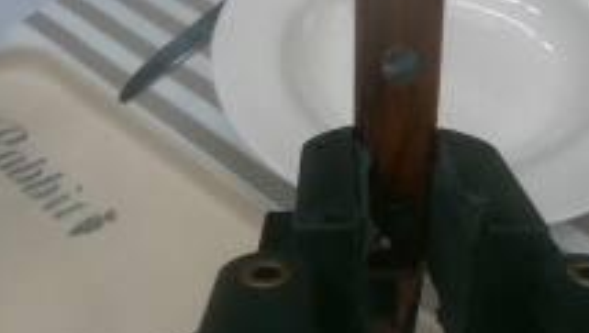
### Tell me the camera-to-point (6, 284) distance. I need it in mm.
248 millimetres.

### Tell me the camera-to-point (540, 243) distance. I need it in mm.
70 millimetres.

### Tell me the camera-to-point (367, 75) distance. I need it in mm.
84 millimetres.

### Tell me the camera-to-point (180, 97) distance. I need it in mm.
306 millimetres.

